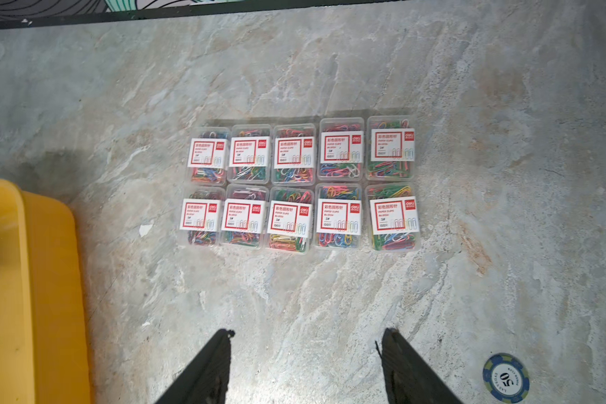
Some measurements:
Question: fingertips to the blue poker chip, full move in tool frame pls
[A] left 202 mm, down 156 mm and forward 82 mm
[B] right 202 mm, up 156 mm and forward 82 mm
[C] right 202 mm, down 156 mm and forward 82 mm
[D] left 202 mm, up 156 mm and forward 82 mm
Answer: [C] right 202 mm, down 156 mm and forward 82 mm

